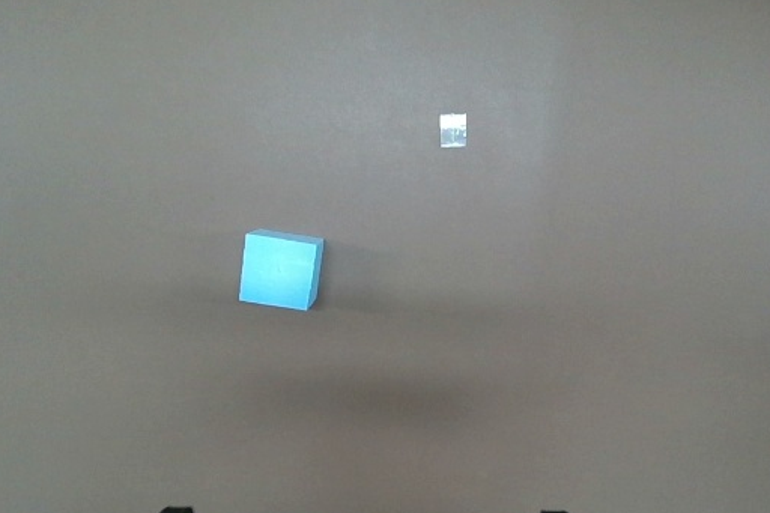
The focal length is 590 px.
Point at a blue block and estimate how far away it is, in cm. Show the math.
Pixel: (278, 261)
Edges: (243, 264), (319, 274)
Size in the image = √((319 - 243)² + (274 - 264)²) = 77 px
Actual size ≈ 6.7 cm
Distance = focal length × actual size / size in the image = 590 × 6.7 / 77 = 51.3 cm
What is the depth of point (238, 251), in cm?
56.3
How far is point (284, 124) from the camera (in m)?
0.541
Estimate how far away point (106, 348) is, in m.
0.578
